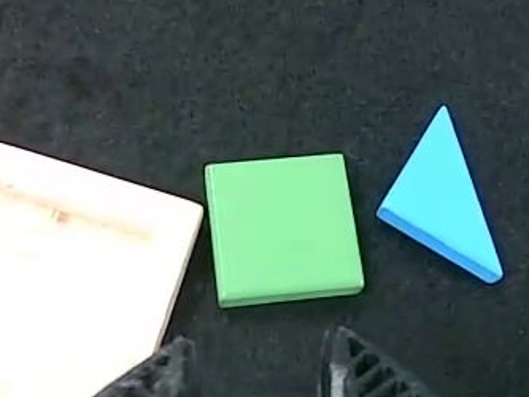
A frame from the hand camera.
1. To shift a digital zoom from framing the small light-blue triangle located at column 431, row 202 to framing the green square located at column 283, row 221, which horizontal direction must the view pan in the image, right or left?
Left.
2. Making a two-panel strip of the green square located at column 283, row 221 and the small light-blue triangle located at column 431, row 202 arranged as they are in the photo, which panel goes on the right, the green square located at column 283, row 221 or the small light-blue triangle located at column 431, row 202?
The small light-blue triangle.
